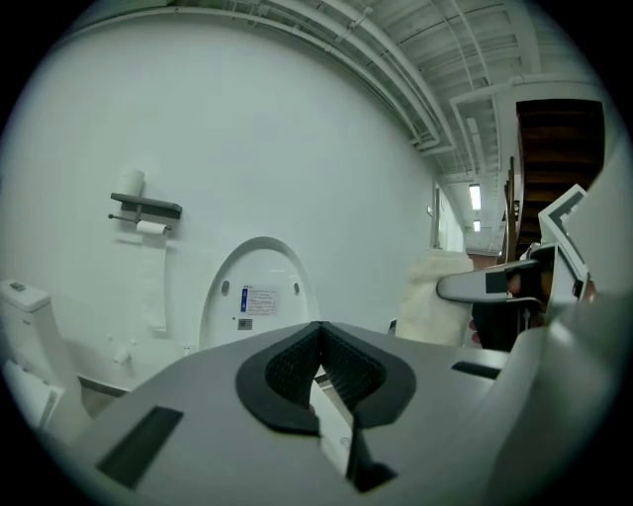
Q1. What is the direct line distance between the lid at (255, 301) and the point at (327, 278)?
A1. approx 46.5 centimeters

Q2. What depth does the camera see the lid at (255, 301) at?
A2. About 48.2 centimeters.

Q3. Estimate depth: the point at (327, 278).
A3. It's roughly 85.7 centimeters from the lens.

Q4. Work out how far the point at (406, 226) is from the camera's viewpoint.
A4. It's roughly 134.9 centimeters from the lens.

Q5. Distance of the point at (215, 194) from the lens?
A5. Its depth is about 52.1 centimeters.

